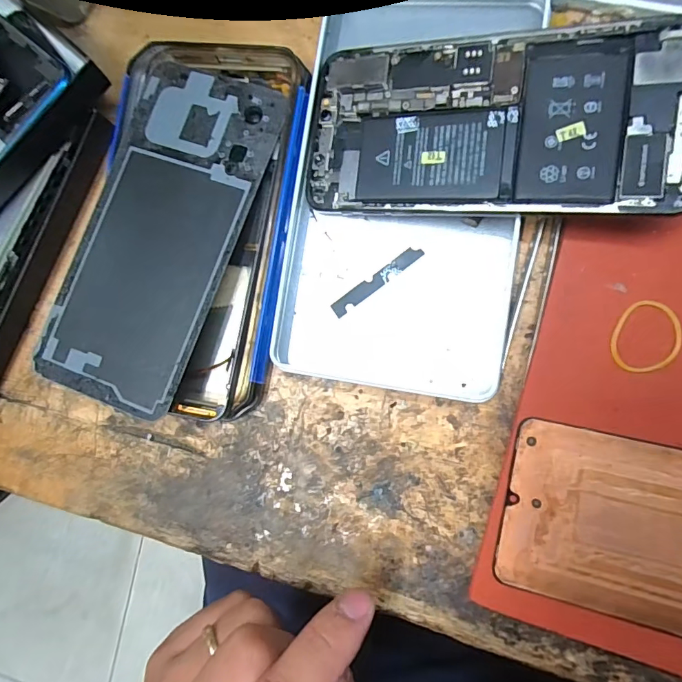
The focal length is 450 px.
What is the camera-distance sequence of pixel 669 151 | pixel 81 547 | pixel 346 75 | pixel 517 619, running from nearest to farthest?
1. pixel 669 151
2. pixel 517 619
3. pixel 346 75
4. pixel 81 547

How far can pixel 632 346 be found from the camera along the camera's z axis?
0.186 m

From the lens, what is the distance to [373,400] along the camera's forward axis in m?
0.207

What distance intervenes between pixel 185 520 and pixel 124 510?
3.2cm

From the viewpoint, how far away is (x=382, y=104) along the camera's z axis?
0.203 meters

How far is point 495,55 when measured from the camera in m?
0.189

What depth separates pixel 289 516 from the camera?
0.682 ft

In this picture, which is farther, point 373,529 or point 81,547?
point 81,547

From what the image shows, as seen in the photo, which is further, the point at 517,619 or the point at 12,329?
the point at 12,329

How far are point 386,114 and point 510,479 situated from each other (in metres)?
0.169

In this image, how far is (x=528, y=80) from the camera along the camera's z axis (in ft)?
0.602

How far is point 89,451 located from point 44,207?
0.122 m

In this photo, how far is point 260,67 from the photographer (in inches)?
8.51

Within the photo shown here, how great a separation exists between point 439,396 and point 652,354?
0.087 m

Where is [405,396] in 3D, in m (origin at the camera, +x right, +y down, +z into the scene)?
(0.029, 0.025, 0.205)

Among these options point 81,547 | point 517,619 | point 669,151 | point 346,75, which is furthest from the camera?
point 81,547

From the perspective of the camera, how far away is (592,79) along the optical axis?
0.578ft

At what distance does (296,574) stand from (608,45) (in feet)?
0.843

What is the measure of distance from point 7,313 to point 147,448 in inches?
3.70

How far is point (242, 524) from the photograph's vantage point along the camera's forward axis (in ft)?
0.687

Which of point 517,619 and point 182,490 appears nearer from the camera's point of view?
point 517,619

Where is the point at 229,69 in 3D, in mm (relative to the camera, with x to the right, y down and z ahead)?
(-54, -131, 217)

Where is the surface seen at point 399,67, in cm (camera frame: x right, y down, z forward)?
(2.6, -12.3, 20.2)
